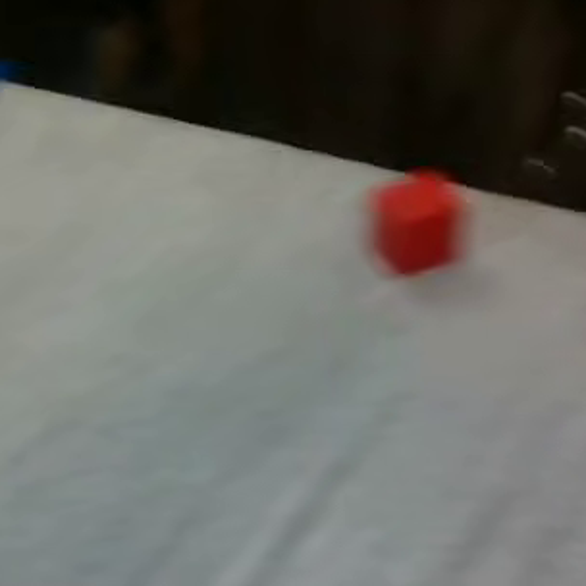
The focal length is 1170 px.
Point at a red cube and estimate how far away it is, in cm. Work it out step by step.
Location: (413, 224)
Endpoints: (371, 222), (463, 222)
Size in the image = 463 - 371 = 92 px
Actual size: about 4.5 cm
Distance from the camera = focal length * actual size / size in the image = 1170 * 4.5 / 92 = 57.2 cm
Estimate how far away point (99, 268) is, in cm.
59.0
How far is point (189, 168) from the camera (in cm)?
64.0
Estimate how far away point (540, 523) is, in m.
0.461
